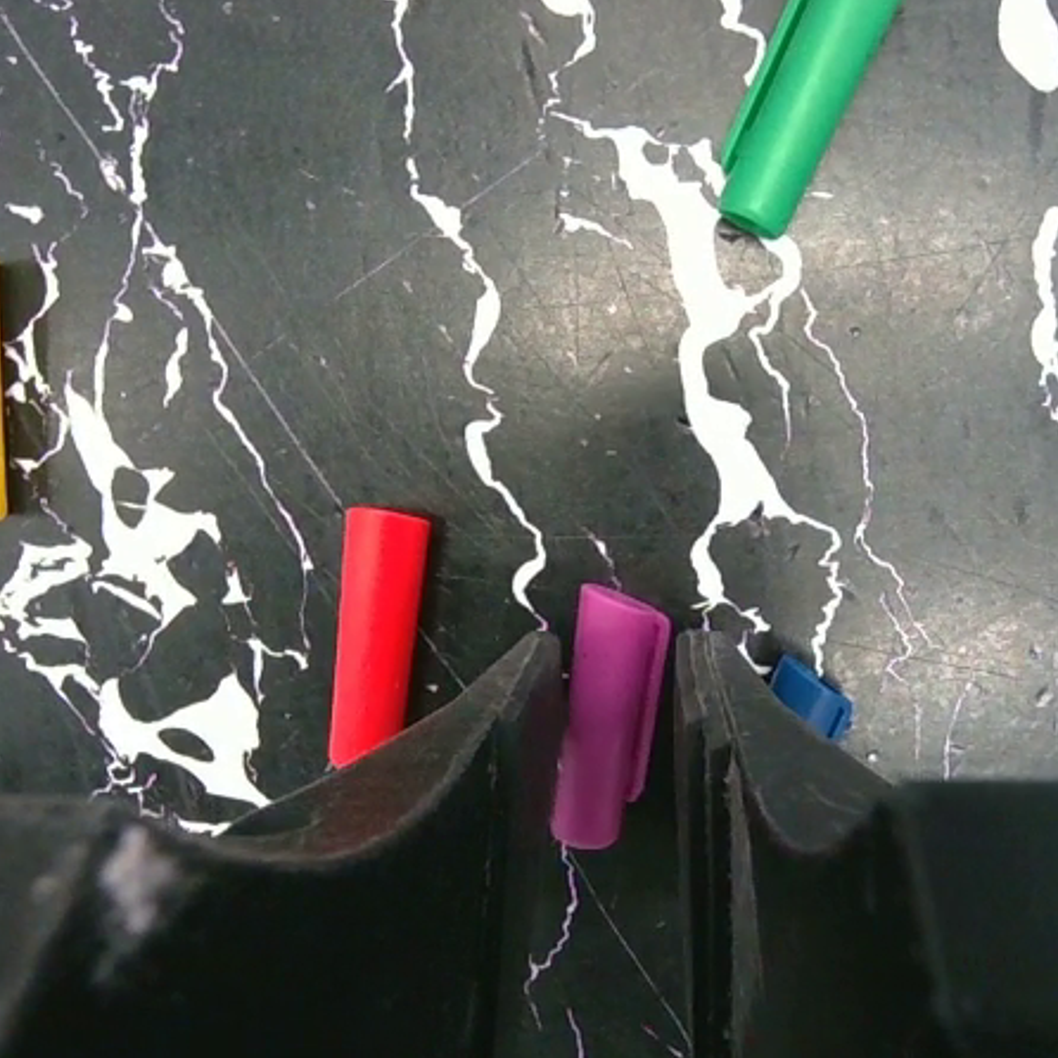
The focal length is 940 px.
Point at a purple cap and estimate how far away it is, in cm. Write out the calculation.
Location: (620, 632)
Opposite edges: (594, 847), (627, 596)
Size in the image = √((627 - 594)² + (847 - 596)²) = 253 px
Real size ≈ 4.2 cm
Depth = focal length × real size / size in the image = 940 × 4.2 / 253 = 15.6 cm
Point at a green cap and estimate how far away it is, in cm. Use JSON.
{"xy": [840, 8], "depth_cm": 12.7}
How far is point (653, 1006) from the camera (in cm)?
16.3
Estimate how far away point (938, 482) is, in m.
0.147
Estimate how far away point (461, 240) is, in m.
0.143
